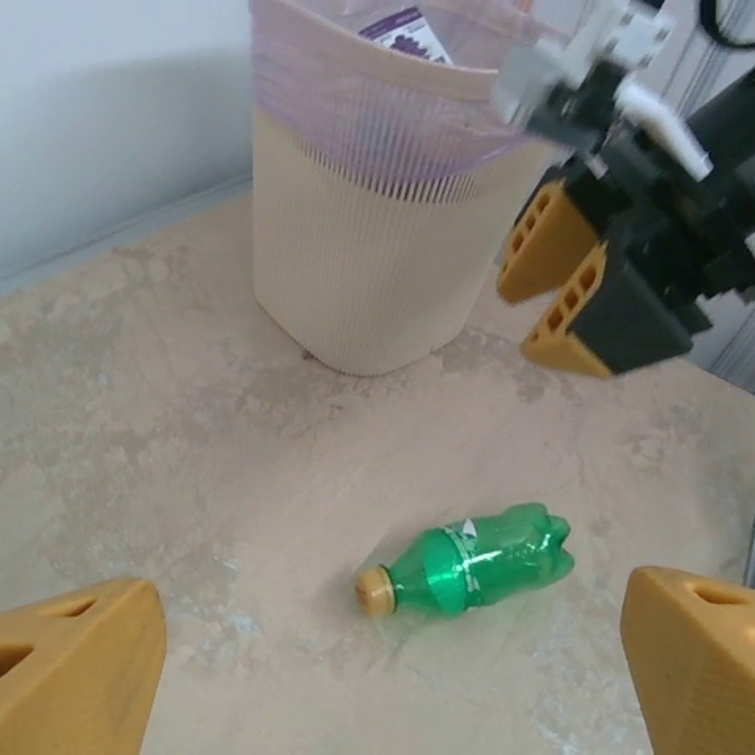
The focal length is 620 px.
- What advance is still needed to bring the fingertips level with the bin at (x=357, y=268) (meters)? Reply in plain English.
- Measured along the approach axis, the fingertips are short of the bin at (x=357, y=268) by 0.425 meters.
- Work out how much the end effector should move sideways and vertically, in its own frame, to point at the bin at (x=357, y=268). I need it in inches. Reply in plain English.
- Aligning the claw with the bin at (x=357, y=268) in the gripper's own frame takes 0.9 inches left and 2.9 inches down.
